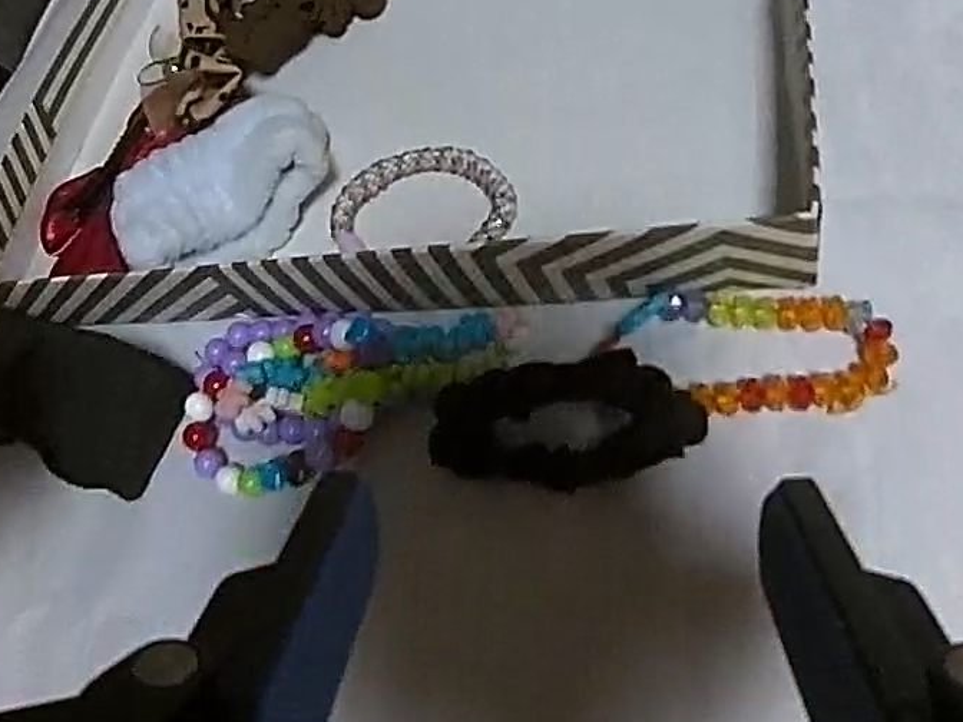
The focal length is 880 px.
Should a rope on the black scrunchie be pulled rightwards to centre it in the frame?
no
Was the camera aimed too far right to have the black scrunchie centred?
no
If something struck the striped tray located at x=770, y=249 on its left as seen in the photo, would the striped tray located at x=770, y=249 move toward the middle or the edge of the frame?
the edge
